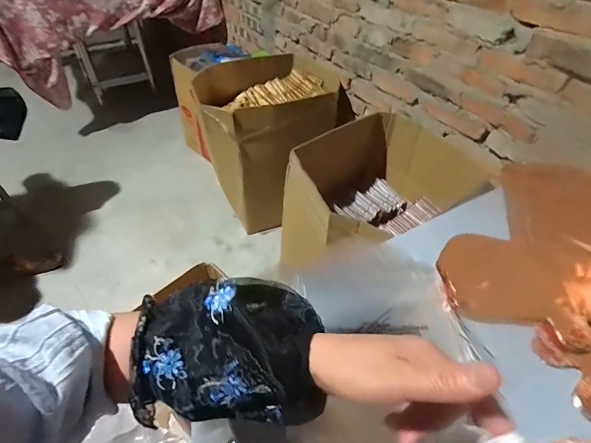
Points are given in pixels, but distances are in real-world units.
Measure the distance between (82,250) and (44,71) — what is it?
2.863 feet

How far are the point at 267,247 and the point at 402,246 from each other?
1.03m

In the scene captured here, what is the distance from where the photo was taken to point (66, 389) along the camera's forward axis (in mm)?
240

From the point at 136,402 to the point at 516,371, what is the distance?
0.43 m

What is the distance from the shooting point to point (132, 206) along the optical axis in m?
1.50

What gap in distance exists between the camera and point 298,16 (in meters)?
1.40

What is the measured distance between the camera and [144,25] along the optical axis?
5.661ft

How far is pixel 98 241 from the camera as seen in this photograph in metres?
1.41

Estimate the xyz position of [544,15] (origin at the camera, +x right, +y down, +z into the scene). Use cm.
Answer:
(53.4, -44.1, 74.6)

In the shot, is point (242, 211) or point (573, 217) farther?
point (242, 211)

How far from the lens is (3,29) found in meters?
1.40

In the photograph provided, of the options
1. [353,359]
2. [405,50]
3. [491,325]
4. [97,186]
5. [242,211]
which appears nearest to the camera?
[353,359]

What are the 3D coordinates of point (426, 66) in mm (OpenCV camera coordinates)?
(388, -459, 1033)

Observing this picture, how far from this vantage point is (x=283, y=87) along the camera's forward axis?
145.0 centimetres

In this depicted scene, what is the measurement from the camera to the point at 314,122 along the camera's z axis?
1.26 meters

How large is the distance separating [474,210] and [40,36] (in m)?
1.77

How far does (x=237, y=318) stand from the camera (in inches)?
9.76

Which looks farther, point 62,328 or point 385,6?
point 385,6

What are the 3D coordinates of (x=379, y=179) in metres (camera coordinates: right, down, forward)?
(0.309, -0.154, 1.275)

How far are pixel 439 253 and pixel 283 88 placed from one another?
3.691 ft

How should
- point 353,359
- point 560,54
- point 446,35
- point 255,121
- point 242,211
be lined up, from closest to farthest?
1. point 353,359
2. point 560,54
3. point 446,35
4. point 255,121
5. point 242,211

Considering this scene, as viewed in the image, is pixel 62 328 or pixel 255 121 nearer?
pixel 62 328

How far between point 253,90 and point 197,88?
23.7 cm
